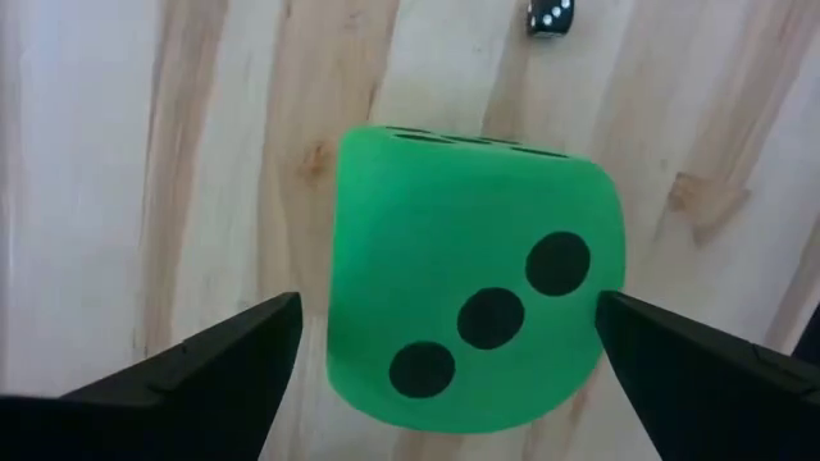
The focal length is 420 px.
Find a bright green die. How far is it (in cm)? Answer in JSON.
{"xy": [479, 238], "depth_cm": 9.8}
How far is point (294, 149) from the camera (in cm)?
16.9
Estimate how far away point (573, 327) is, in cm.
10.9
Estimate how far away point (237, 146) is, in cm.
16.8
